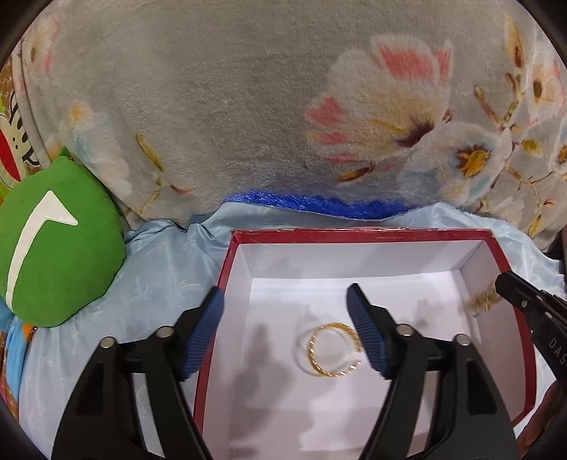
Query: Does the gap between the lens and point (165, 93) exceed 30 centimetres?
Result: no
